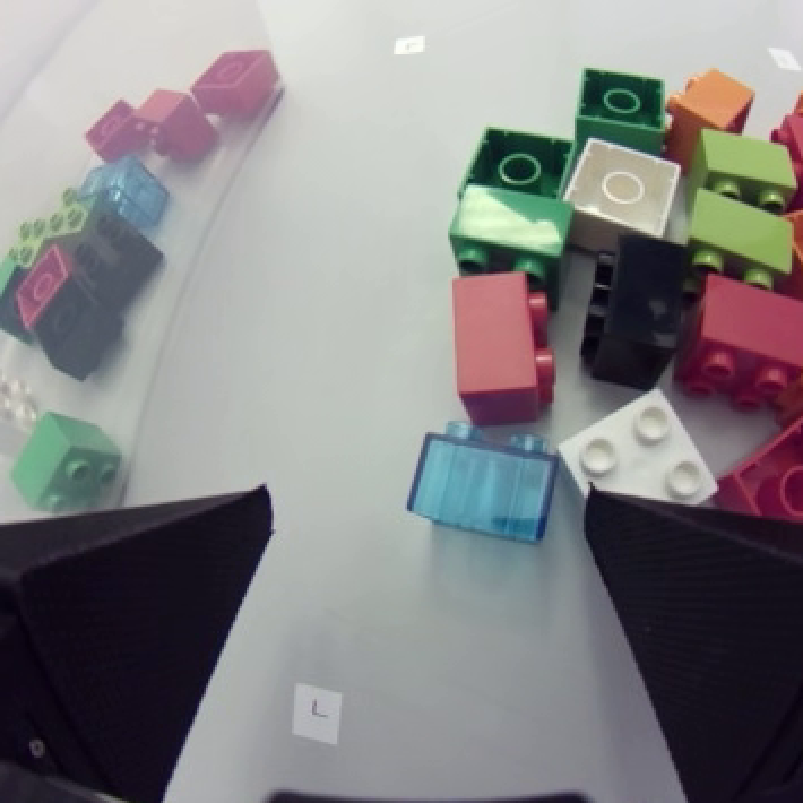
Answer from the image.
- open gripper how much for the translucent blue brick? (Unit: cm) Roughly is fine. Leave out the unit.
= 2
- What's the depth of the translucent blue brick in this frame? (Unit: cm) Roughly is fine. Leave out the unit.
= 11
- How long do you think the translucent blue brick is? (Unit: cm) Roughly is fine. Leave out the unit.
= 3
